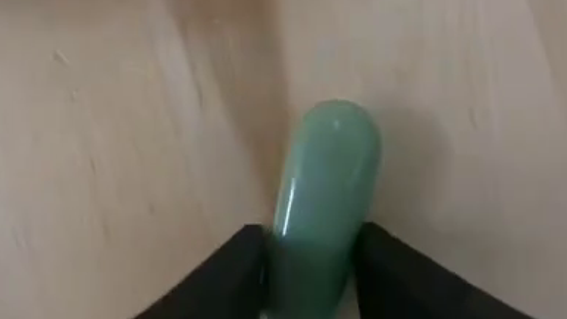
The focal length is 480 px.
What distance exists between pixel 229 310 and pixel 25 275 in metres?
0.054

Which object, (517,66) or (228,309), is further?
(517,66)

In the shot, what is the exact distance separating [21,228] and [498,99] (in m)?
0.099

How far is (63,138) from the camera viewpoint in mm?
94

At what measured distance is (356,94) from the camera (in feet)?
0.311

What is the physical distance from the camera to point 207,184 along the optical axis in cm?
9.5

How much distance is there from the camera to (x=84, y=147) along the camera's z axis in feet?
0.309

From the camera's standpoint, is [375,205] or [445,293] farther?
[375,205]

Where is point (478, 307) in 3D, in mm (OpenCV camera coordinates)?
(27, 21, 67)

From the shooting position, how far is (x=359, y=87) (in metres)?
0.095

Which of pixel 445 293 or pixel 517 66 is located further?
pixel 517 66

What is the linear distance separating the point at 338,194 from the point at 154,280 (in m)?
0.041

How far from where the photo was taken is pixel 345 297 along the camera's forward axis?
94mm

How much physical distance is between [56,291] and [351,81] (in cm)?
7.3

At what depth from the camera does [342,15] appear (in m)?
0.094

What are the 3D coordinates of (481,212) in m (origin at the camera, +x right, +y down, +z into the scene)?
(0.039, 0.011, 0.096)

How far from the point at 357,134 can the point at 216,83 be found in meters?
0.030

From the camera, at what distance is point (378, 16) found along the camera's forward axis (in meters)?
0.094

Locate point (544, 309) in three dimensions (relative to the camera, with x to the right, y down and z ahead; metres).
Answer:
(0.053, 0.030, 0.096)

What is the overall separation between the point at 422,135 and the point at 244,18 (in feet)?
0.138

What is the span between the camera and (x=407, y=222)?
0.095m
